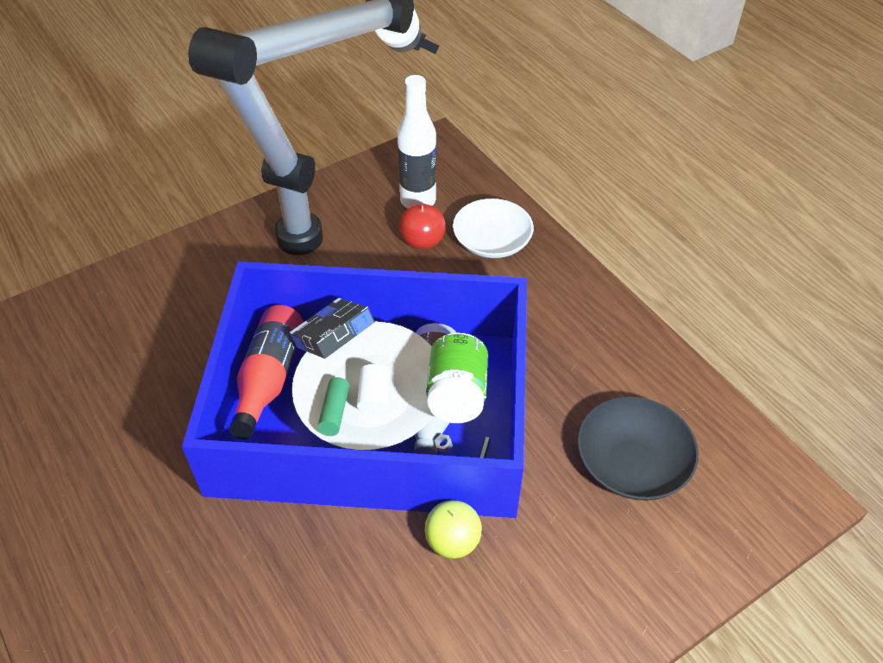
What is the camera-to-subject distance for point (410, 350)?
3.921ft

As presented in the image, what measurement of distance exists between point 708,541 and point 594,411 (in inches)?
8.40

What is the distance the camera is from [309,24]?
3.846ft

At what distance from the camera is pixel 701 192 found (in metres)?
2.580

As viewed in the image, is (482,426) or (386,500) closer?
(386,500)

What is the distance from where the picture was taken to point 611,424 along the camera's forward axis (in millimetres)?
1191

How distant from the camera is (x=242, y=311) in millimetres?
1231

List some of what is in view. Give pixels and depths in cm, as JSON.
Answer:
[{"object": "plate", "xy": [347, 365], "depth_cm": 119.4}, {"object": "cylinder", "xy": [373, 388], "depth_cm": 112.2}]

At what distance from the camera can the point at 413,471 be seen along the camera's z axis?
3.439 ft

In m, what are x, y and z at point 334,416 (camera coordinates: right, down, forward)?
(-0.133, 0.105, 1.101)

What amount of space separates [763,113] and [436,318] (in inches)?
77.42

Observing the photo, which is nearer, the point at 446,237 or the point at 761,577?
the point at 761,577

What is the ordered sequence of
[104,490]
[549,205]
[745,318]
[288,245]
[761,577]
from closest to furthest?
[761,577]
[104,490]
[288,245]
[745,318]
[549,205]

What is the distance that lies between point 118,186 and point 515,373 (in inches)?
72.46

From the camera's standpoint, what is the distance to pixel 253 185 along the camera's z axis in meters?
2.596

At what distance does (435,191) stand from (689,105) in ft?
5.424

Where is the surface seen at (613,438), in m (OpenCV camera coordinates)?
(0.230, 0.142, 1.189)

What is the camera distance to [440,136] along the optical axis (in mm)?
1594
